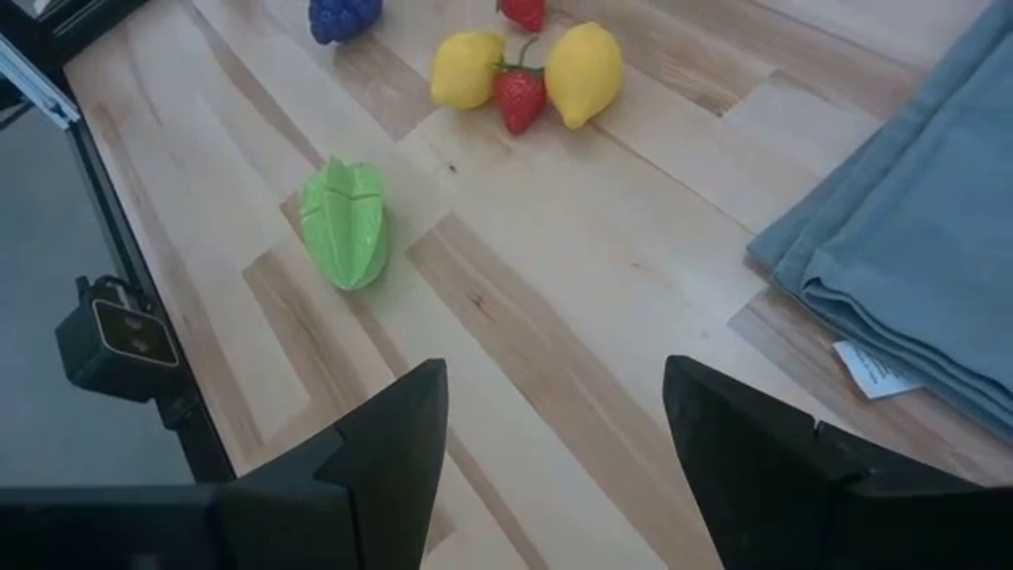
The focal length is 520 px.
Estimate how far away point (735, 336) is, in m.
0.23
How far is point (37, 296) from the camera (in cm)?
37.8
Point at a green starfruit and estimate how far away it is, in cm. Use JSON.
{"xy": [344, 222], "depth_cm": 27.8}
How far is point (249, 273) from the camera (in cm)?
32.8
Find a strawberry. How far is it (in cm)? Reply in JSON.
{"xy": [519, 97], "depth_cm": 29.4}
